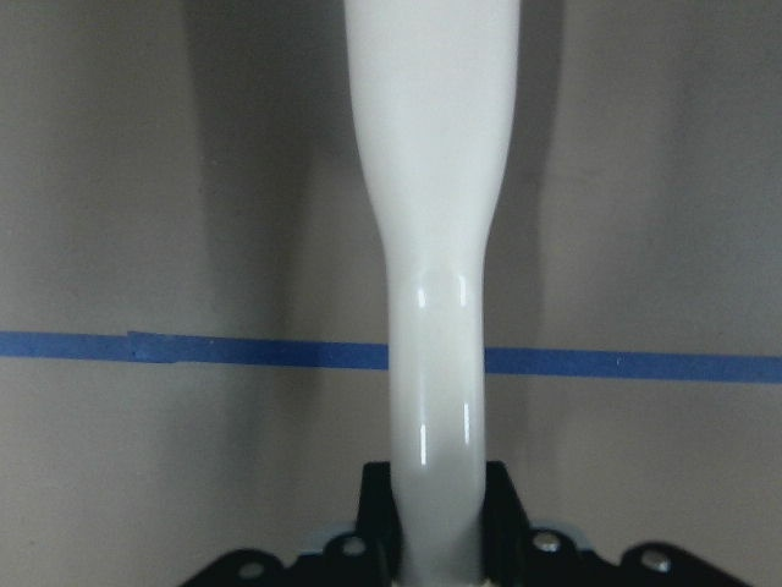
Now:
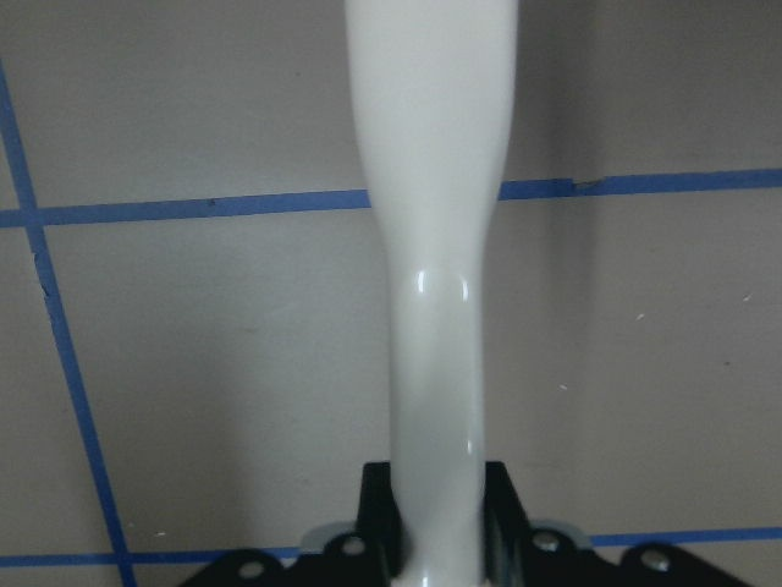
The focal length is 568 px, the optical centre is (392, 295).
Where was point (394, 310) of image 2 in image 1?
moved
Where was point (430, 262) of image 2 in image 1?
moved
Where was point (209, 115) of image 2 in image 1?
out of view
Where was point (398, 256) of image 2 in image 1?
moved
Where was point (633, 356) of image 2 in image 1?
out of view
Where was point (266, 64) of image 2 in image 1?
out of view
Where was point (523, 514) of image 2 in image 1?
on the gripper
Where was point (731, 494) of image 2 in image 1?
out of view
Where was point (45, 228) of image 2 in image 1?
out of view
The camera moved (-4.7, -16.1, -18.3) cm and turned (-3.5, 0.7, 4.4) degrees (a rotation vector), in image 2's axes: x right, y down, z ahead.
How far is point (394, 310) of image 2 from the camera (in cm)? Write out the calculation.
Same point in image 1: it moved, so can't triangulate
Estimated depth ≈ 14.3 cm
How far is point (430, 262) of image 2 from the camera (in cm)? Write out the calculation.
Same point in image 1: it moved, so can't triangulate
Estimated depth ≈ 13.7 cm
